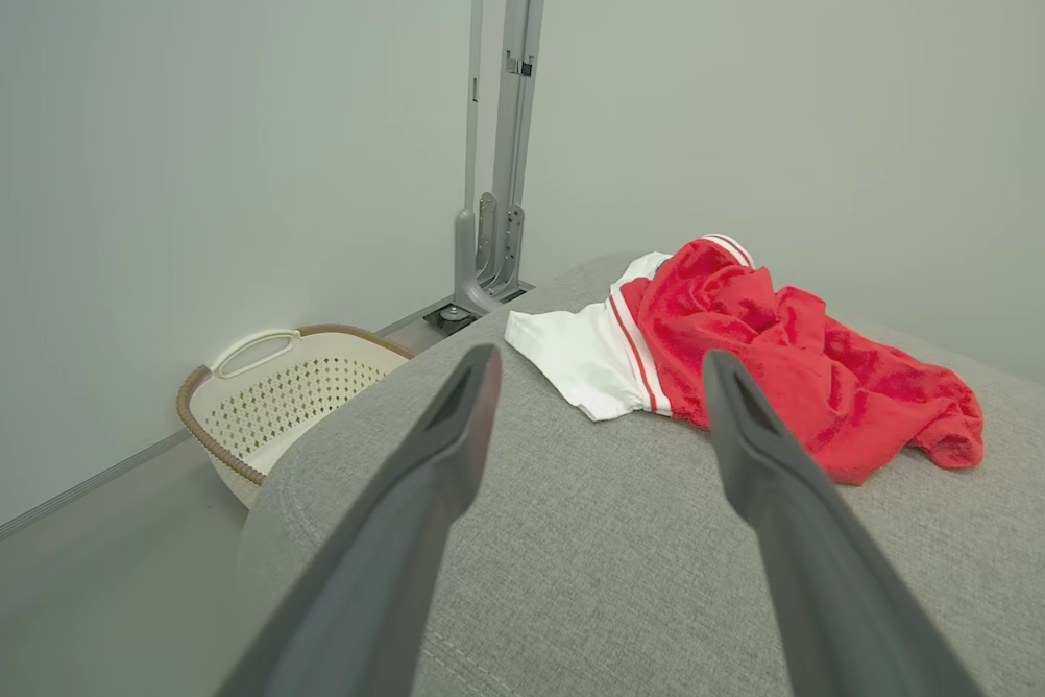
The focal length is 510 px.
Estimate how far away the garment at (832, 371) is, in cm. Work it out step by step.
Real span ~ 27.7 cm
Endpoints: (584, 308), (981, 410)
Span in pixels = sqrt((981 - 584)**2 + (410 - 308)**2) = 410 px
Depth = focal length * real span / span in pixels = 510 * 27.7 / 410 = 34.5 cm
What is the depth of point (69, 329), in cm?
43.9
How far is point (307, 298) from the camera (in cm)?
65.3
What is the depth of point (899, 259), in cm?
63.6
